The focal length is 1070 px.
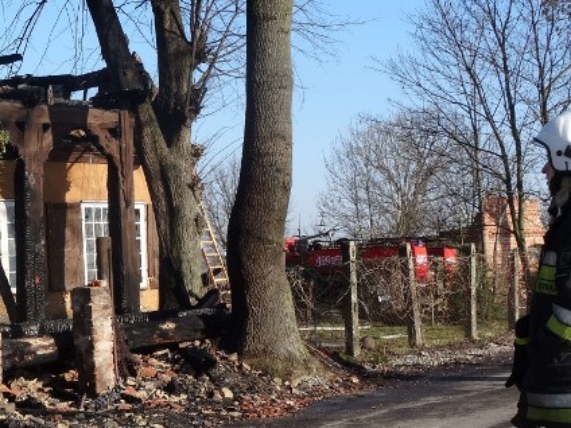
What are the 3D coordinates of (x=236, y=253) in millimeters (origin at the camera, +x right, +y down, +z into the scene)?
(-647, 522, 13980)

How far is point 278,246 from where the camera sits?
45.8 ft

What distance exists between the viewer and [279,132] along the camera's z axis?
1396cm

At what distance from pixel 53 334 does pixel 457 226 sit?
2706 centimetres

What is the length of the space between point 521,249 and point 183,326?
1120 cm

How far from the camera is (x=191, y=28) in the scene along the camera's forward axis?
19080 mm

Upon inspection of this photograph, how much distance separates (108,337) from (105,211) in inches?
433

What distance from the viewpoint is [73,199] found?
22243 millimetres

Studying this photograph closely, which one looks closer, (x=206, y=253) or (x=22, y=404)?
(x=22, y=404)

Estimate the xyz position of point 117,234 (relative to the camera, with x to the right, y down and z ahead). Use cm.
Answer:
(-294, 36, 1855)

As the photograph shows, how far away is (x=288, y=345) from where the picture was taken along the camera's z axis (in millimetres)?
13791

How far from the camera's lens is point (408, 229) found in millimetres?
40863

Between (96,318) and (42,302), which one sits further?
(42,302)

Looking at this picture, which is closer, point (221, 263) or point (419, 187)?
point (221, 263)

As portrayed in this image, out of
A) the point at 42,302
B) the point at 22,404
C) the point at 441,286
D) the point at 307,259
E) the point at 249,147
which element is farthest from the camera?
the point at 307,259

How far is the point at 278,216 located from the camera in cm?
1385

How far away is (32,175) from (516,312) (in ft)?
34.2

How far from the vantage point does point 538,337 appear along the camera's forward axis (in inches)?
191

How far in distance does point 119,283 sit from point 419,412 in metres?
8.22

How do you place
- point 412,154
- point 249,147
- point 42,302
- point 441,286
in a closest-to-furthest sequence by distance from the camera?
point 249,147
point 42,302
point 441,286
point 412,154

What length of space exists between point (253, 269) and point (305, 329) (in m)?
7.23

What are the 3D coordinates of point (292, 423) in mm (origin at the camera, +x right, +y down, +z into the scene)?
(76, 2164, 10978)

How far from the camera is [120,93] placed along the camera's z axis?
1829cm
